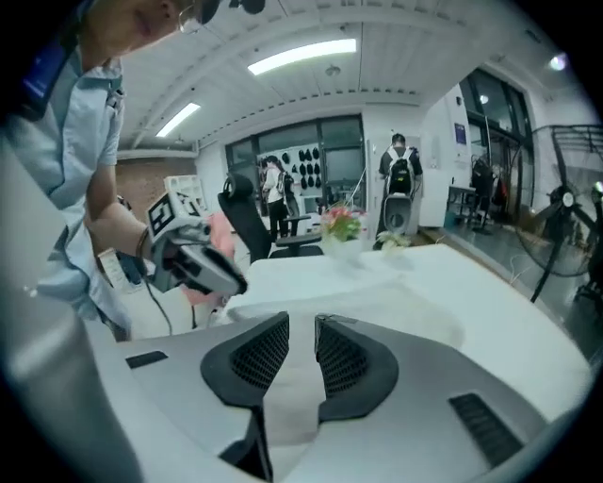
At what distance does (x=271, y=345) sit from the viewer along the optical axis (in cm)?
8.2

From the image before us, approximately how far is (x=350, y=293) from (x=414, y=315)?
0.127 meters

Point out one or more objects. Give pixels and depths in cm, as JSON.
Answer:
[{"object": "towel", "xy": [397, 303], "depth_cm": 23.3}]

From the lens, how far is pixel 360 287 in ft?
0.958

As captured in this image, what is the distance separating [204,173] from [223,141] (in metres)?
1.035

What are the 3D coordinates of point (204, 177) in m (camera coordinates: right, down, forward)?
(-2.836, -1.947, 3.452)

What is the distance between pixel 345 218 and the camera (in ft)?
1.160

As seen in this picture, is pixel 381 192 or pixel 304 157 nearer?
pixel 381 192

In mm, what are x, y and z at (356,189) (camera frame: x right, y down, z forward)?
(1188, -1220, 2903)

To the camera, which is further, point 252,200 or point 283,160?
point 283,160

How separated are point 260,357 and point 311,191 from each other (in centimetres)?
340.6

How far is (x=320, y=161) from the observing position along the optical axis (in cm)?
290.3

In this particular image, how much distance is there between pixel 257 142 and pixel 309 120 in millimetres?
1399

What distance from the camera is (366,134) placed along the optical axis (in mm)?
2196

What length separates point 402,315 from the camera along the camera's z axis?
205 millimetres

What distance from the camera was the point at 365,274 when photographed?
0.331 m

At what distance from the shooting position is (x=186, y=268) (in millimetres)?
173

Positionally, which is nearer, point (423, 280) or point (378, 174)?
point (423, 280)
